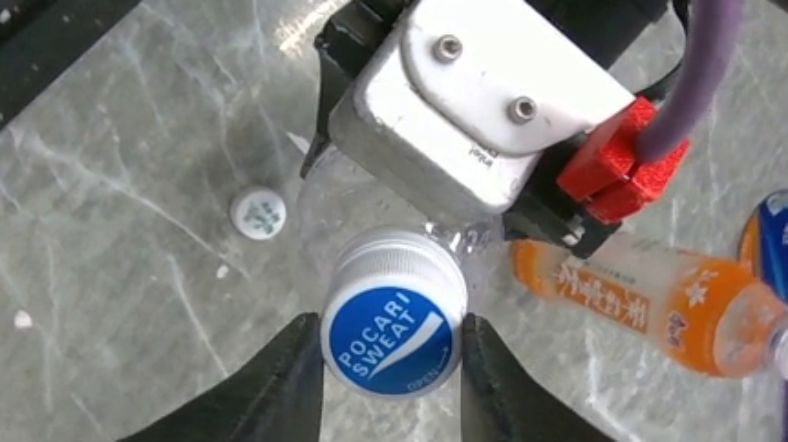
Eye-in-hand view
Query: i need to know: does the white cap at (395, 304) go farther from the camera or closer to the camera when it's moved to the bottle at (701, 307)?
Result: Farther.
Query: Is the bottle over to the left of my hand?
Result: No.
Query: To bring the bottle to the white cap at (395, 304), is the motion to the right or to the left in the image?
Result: Left.
